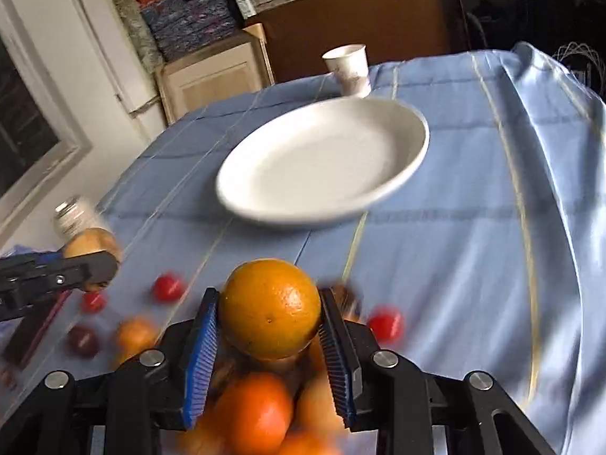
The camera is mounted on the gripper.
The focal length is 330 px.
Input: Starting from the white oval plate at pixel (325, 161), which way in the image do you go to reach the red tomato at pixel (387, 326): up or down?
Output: down
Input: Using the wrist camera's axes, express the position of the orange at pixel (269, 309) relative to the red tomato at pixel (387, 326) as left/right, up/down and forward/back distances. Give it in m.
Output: 0.077 left / 0.042 up / 0.093 back
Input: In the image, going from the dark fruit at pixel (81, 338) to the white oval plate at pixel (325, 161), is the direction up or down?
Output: up
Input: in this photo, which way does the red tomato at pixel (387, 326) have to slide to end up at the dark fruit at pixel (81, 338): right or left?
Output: left
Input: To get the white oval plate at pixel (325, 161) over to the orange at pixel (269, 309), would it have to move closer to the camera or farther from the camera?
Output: closer
